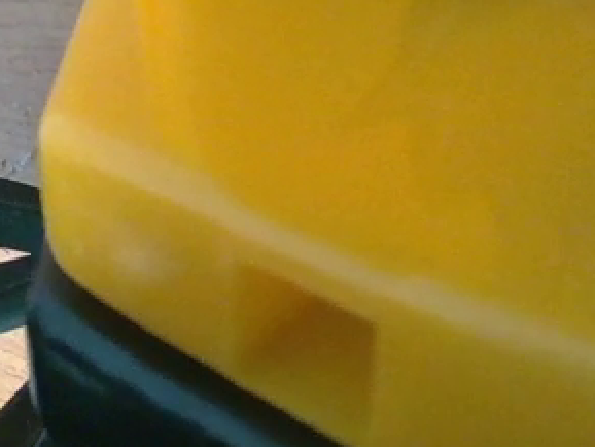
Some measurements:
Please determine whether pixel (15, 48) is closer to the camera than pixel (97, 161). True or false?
false
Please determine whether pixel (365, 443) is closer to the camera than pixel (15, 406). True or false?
true
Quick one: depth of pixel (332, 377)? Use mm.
58 millimeters
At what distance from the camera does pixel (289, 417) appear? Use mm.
59 millimeters
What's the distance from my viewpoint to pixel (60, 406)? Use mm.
67 millimeters
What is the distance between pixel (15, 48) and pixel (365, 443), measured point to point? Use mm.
136 millimeters
